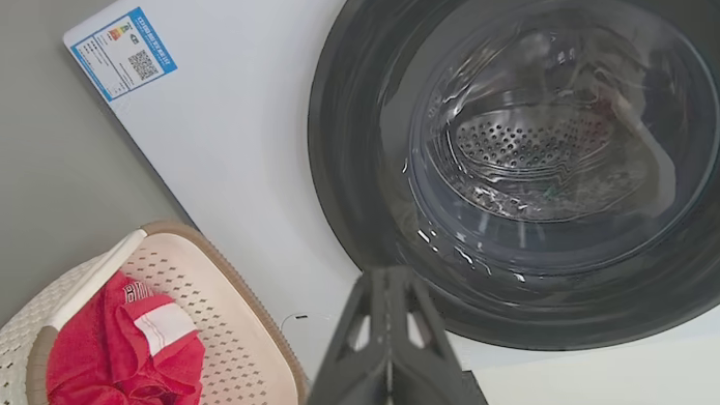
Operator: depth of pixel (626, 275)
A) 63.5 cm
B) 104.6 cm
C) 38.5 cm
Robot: A
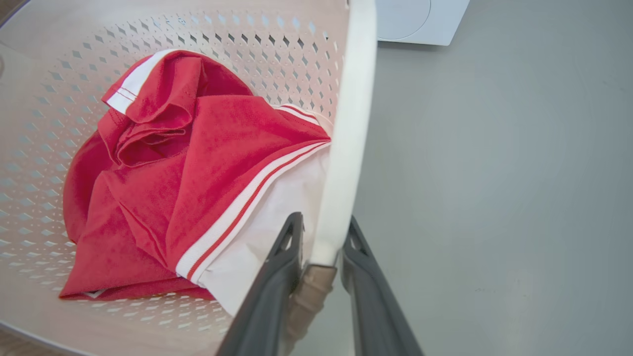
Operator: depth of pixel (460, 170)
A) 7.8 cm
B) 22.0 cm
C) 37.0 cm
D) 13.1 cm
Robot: B
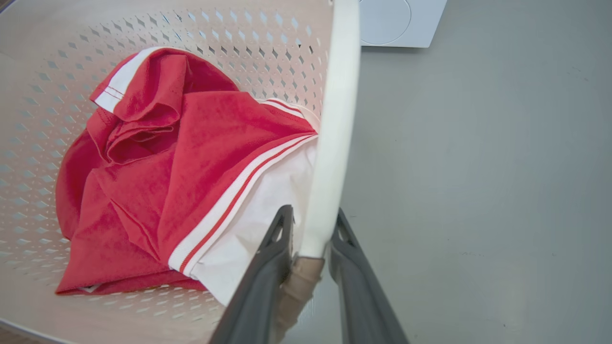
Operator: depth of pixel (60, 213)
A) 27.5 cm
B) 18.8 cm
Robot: B
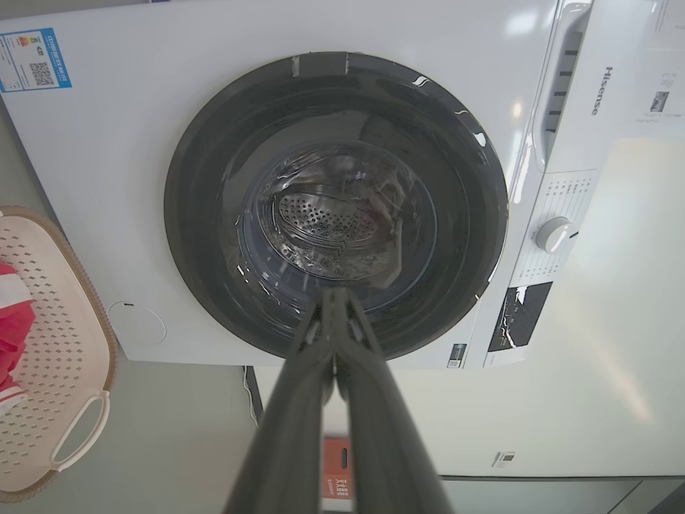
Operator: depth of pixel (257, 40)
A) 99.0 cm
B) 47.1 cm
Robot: B
